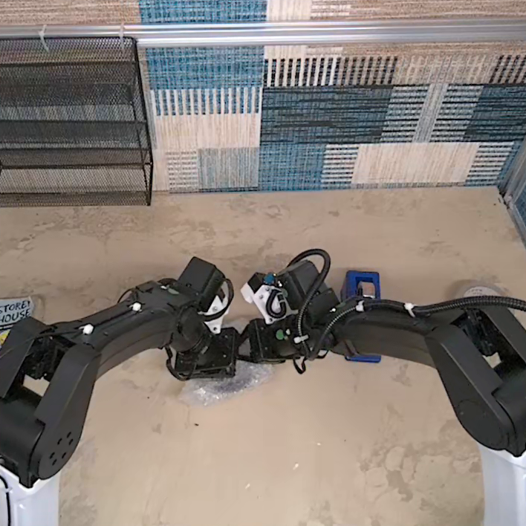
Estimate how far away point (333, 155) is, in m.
1.205
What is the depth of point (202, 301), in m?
0.789
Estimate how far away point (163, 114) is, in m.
1.116
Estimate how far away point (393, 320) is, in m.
0.657
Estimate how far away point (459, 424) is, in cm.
57.8
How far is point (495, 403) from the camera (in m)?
0.530
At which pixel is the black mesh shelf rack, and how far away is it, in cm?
(60, 121), 112.6 cm
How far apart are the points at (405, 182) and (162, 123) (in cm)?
55.8
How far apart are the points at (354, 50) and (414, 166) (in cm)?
33.8
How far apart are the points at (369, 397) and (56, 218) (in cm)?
72.7
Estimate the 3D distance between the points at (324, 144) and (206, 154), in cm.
24.8
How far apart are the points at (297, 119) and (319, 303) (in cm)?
46.8
